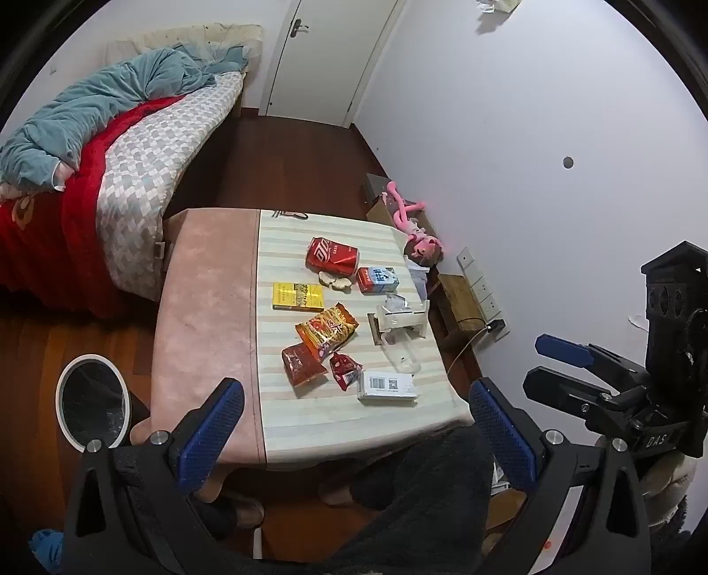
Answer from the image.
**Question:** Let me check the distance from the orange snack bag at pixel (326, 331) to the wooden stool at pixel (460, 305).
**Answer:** 0.752 m

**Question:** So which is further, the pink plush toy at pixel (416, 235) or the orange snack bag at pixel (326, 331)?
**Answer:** The pink plush toy

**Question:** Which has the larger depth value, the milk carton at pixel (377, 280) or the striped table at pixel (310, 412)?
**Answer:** The milk carton

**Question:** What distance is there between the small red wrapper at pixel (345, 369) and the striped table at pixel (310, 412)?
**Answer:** 0.096 m

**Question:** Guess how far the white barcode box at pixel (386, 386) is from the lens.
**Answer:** 0.454 m

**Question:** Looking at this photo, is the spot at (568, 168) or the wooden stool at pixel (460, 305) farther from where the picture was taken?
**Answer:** The wooden stool at pixel (460, 305)

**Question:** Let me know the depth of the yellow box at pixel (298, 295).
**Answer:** 0.526 m

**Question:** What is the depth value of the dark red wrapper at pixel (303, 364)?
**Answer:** 0.427 m

